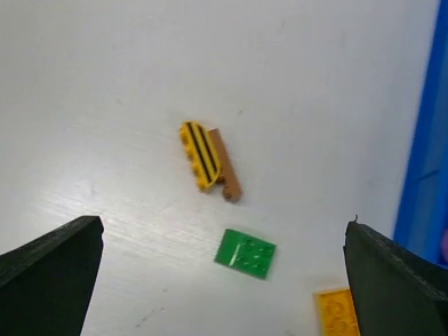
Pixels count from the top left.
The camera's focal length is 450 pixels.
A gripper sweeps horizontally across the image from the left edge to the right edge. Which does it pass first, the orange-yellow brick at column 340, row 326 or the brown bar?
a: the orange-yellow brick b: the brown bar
b
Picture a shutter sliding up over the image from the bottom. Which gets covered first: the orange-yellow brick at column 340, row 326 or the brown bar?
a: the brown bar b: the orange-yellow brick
b
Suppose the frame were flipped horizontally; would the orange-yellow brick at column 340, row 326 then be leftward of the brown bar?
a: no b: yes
b
